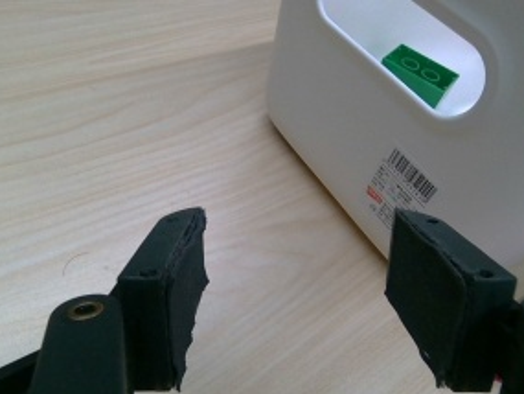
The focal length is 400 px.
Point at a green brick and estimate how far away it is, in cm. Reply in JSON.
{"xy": [429, 78], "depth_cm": 26.9}
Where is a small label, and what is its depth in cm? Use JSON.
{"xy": [401, 188], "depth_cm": 16.6}
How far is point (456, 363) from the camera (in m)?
0.077
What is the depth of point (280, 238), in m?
0.203
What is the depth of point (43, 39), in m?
0.265
